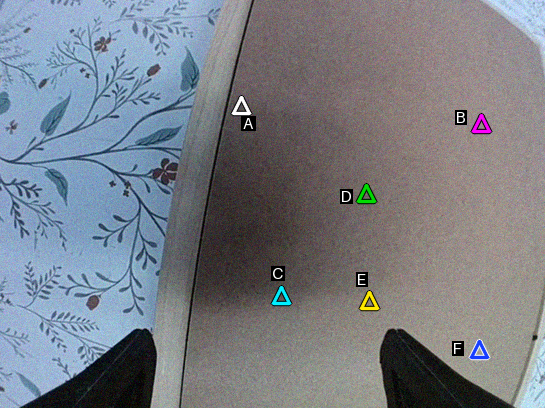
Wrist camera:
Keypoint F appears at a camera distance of 0.19 m.
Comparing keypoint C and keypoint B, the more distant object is keypoint B.
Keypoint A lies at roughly 0.16 m from the camera.
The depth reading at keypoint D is 0.18 m.
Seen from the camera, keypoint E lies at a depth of 0.18 m.
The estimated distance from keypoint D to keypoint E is 0.07 m.
